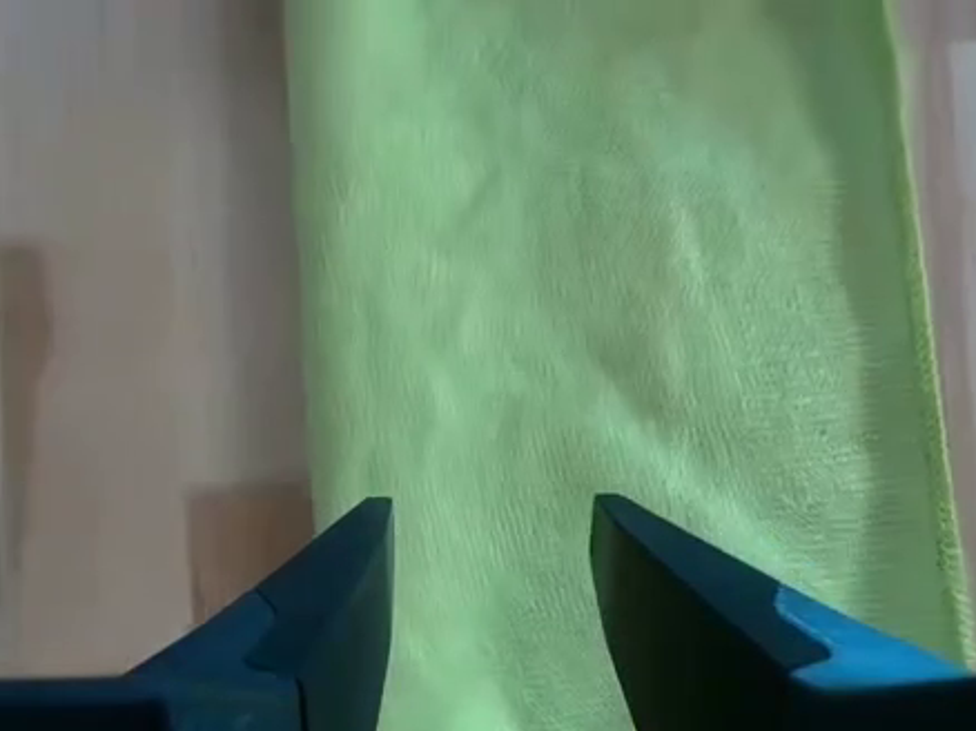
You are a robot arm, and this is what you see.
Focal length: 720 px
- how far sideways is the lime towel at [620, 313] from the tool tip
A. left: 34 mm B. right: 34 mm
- B.
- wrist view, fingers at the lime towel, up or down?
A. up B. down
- A.
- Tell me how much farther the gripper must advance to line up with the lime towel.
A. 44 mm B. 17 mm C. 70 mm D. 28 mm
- C.
